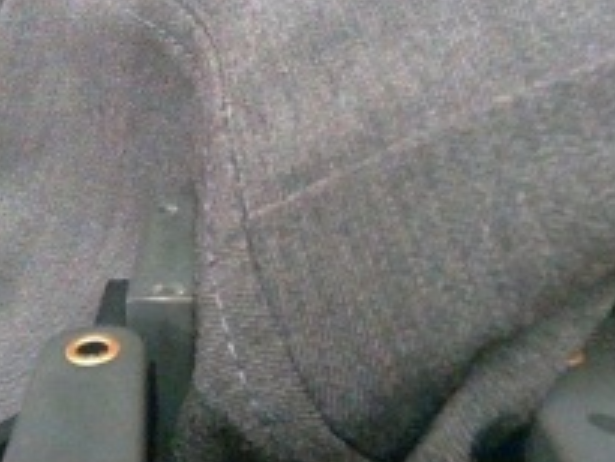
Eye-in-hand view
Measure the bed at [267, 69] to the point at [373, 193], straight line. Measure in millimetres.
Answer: Not found
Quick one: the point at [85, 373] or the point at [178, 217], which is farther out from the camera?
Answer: point at [178, 217]
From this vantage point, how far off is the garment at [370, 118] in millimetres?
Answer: 70
